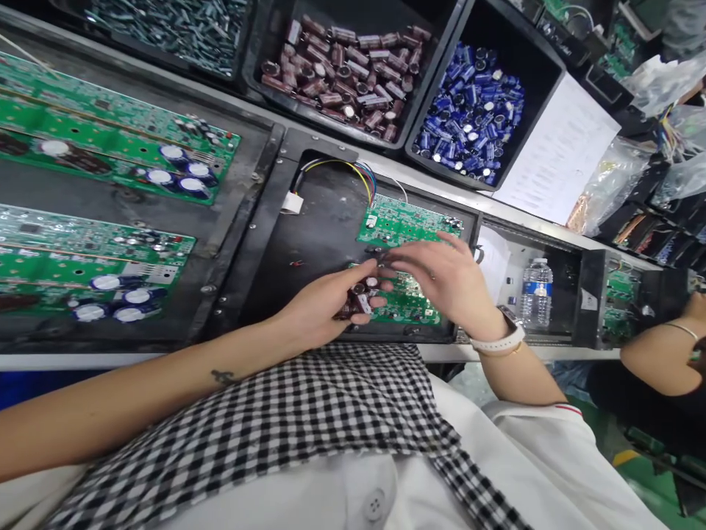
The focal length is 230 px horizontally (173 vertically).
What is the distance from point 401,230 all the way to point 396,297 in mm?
129

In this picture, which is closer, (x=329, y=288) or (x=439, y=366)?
(x=329, y=288)

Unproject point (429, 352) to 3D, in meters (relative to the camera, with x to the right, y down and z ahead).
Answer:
(0.126, 0.191, 0.363)

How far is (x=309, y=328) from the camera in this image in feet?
0.712

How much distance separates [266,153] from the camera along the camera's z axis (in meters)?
0.250

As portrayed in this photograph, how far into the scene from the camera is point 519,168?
392 millimetres

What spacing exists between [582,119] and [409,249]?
0.543 metres

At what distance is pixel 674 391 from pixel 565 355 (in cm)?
18.0

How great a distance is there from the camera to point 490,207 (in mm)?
363

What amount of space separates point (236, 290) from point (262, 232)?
0.076 meters

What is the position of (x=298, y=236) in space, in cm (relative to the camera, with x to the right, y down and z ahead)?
(-6.2, -4.6, 30.7)

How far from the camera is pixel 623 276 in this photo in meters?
0.467

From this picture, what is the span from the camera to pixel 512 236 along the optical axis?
51.3 centimetres

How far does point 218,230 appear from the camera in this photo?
0.786 feet

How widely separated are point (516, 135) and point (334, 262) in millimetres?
385

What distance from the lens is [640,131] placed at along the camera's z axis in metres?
0.343

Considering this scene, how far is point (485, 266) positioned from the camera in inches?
17.61

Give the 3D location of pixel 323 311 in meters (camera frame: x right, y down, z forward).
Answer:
(-0.024, 0.055, 0.223)

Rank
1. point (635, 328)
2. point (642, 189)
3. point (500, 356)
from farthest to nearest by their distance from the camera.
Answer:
1. point (635, 328)
2. point (642, 189)
3. point (500, 356)

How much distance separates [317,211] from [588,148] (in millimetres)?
587

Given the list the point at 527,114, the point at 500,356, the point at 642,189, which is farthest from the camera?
the point at 642,189

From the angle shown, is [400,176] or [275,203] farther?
[400,176]

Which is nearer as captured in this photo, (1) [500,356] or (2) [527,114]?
(1) [500,356]
